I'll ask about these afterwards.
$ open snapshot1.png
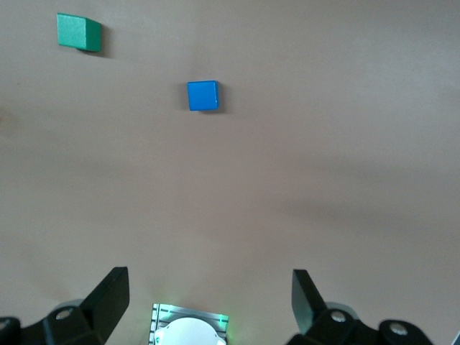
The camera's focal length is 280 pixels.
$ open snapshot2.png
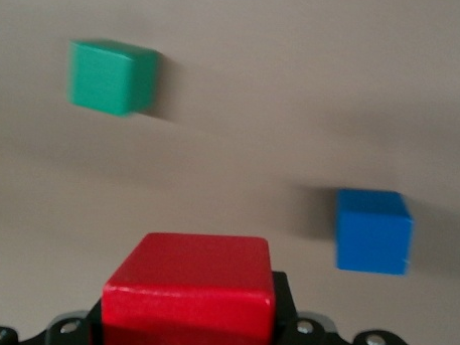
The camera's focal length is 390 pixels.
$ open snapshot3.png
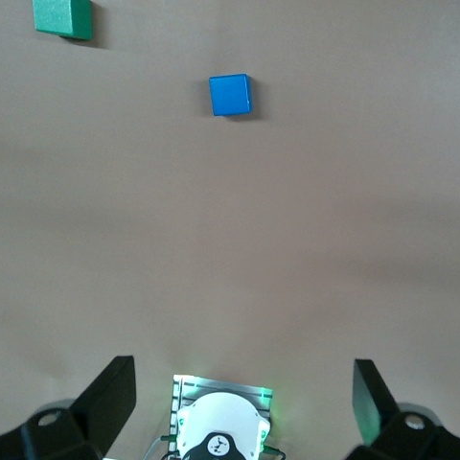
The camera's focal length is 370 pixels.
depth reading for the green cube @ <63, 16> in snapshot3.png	46.0 cm
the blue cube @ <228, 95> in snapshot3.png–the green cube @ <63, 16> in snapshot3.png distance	22.5 cm
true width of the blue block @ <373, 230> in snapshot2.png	5.5 cm
